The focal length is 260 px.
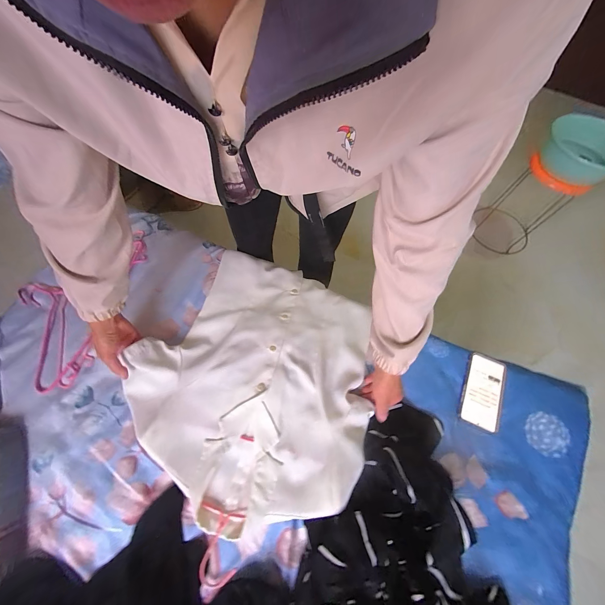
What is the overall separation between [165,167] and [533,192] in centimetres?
175.0

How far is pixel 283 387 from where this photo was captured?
54.4 cm

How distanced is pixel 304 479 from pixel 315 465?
0.031m

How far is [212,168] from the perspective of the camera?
27.1cm

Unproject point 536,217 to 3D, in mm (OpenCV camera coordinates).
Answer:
(1214, -439, 1336)

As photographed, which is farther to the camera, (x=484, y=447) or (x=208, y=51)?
(x=484, y=447)

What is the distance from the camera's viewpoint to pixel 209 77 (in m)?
0.192

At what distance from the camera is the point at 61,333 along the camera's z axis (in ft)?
2.025

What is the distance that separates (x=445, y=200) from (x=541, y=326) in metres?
1.505

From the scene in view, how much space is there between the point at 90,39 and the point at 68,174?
0.569 ft

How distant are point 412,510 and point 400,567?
0.264 ft

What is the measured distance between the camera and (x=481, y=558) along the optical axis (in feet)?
1.529

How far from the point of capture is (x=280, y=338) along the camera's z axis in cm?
58.6

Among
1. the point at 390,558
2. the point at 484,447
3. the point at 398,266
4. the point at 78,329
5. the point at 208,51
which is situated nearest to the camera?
the point at 208,51

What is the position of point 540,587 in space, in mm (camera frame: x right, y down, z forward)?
(419, 501, 452)

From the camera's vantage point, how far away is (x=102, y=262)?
40.0 cm

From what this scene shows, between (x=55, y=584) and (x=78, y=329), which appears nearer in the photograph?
(x=55, y=584)

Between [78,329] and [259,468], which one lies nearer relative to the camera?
[259,468]

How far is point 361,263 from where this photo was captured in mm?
1152

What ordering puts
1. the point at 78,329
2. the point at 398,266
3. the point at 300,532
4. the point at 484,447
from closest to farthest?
1. the point at 398,266
2. the point at 300,532
3. the point at 484,447
4. the point at 78,329

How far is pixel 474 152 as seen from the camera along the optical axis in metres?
0.208

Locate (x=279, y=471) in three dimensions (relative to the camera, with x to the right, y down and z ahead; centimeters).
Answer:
(-4.4, 32.4, 49.4)

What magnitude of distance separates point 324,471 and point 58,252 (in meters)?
0.570
